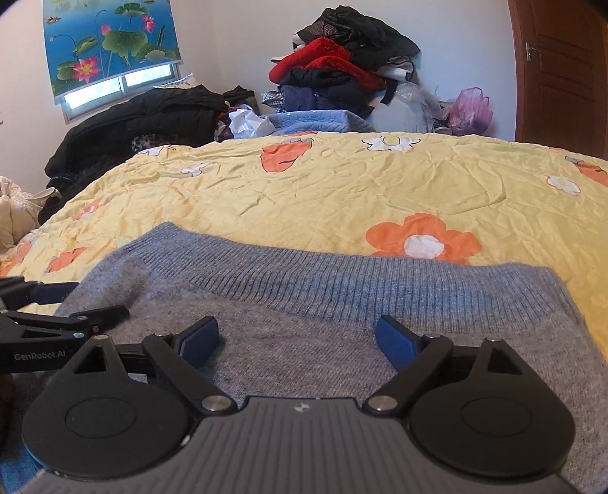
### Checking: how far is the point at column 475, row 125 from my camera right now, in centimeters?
140.9 centimeters

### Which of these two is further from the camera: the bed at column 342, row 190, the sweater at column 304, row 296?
the bed

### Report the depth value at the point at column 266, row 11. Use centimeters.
181.2 centimeters

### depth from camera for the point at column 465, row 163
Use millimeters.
329 millimeters

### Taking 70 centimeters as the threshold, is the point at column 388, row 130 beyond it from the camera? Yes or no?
yes

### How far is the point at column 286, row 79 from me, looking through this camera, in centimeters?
148.3 centimeters

